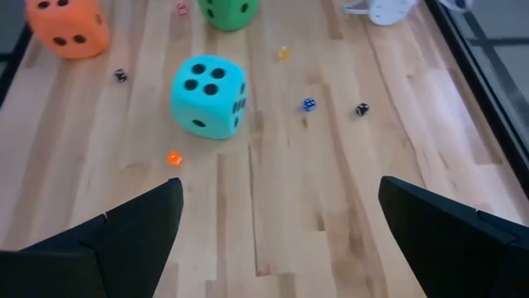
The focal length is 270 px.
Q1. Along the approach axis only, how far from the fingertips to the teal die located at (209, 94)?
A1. About 22.0 cm.

